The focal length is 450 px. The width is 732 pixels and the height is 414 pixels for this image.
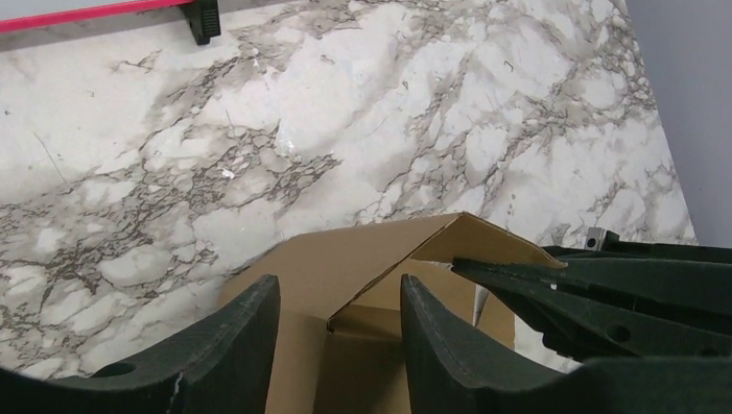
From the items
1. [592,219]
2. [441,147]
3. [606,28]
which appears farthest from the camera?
[606,28]

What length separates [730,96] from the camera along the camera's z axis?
2.086 ft

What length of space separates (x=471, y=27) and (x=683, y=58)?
0.397 meters

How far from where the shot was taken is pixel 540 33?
535 millimetres

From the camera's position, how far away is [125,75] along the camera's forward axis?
283mm

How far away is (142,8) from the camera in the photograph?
0.269 meters

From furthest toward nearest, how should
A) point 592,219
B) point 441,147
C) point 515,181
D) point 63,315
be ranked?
point 592,219
point 515,181
point 441,147
point 63,315

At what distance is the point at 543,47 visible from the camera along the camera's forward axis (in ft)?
1.756

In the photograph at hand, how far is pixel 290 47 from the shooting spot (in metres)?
0.350

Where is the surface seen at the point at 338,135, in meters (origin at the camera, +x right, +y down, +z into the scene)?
(-0.022, -0.057, 0.364)

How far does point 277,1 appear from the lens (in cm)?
34.9

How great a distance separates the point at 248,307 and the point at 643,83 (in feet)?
2.394

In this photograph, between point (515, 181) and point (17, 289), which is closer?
point (17, 289)

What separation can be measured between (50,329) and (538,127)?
18.90 inches

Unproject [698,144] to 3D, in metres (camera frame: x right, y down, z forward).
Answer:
(0.500, -0.094, 0.685)

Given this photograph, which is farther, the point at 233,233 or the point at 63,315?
the point at 233,233

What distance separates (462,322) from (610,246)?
0.672 ft

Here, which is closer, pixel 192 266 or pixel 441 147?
pixel 192 266

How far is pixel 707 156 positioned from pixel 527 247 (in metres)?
0.646

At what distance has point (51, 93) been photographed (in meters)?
0.260

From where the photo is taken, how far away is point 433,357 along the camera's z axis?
84 millimetres

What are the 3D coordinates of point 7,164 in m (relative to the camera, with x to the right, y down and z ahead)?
(-0.196, -0.023, 0.244)

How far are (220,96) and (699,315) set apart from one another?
30.0 cm
